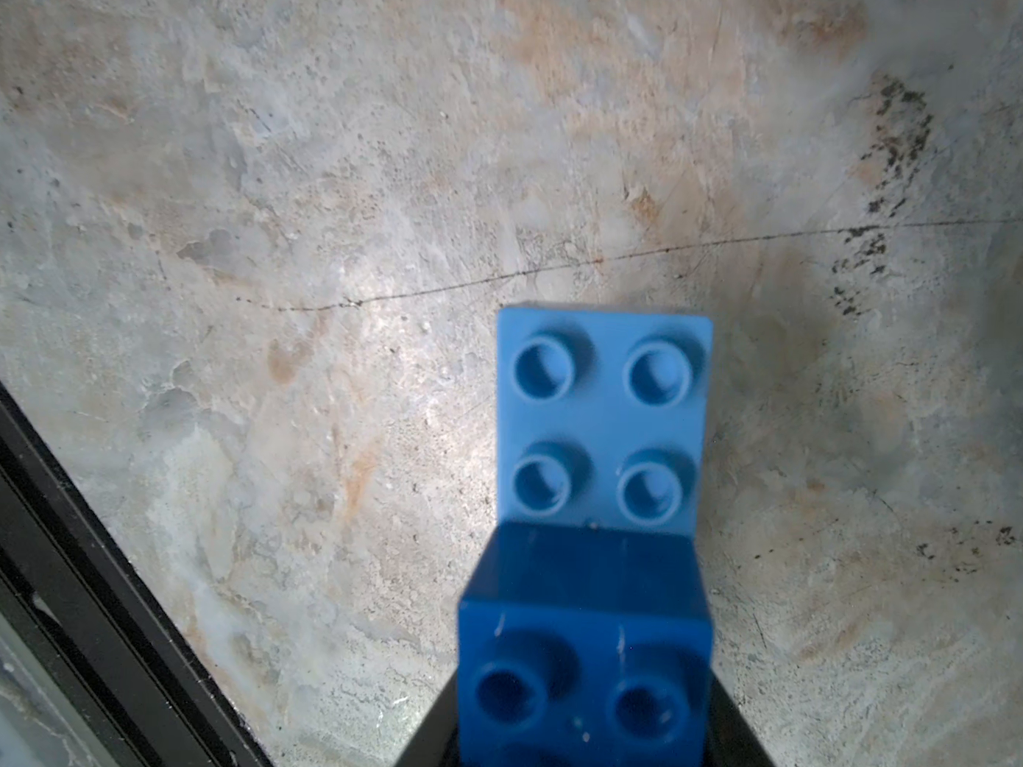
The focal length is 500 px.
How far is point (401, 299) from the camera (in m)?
0.153
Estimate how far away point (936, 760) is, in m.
0.167
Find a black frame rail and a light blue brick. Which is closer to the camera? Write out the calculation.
Black frame rail: pixel (42, 534), depth ~ 18.3 cm
Light blue brick: pixel (603, 419), depth ~ 7.2 cm
Comparison: 7.2 < 18.3
Answer: light blue brick
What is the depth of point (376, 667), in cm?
18.2
